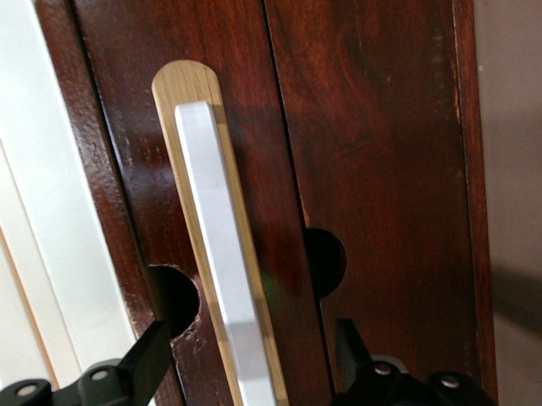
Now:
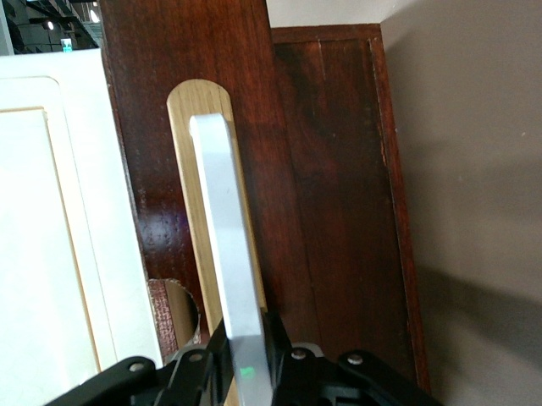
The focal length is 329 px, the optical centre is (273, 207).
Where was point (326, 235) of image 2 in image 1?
[375, 224]
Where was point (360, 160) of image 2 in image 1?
[424, 115]
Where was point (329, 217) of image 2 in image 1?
[380, 200]
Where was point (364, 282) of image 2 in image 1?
[423, 284]
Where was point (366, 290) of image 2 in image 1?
[425, 295]
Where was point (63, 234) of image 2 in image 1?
out of view
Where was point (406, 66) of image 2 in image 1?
out of view
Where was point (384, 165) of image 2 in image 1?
[458, 122]
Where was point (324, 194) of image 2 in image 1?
[373, 167]
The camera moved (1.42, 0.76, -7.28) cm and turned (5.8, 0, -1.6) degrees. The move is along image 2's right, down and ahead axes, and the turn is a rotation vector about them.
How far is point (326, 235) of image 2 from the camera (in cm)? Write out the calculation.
Match in image 1: (375, 224)
Lens distortion: small
Without the rotation = (375, 224) rotated by (-5.8, 0, 1.6) degrees = (375, 261)
Shift in x = 375 − 326 = 49 px
Pixels from centre = 375 − 273 = 102 px
Depth = (focal length × move right − pixels from centre × move ahead) ÷ shift = (329 × 1.42 − 102 × (-7.28)) ÷ 49 = (467.18 − (-742.56)) ÷ 49 = 1209.74 ÷ 49 = 24.7 cm
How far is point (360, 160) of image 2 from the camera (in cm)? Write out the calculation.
Match in image 1: (424, 115)
Lens distortion: small
Without the rotation = (424, 115) rotated by (-5.8, 0, 1.6) degrees = (423, 154)
Shift in x = 423 − 360 = 63 px
Pixels from centre = 423 − 273 = 150 px
Depth = (focal length × move right − pixels from centre × move ahead) ÷ shift = (329 × 1.42 − 150 × (-7.28)) ÷ 63 = (467.18 − (-1092)) ÷ 63 = 1559.18 ÷ 63 = 24.7 cm
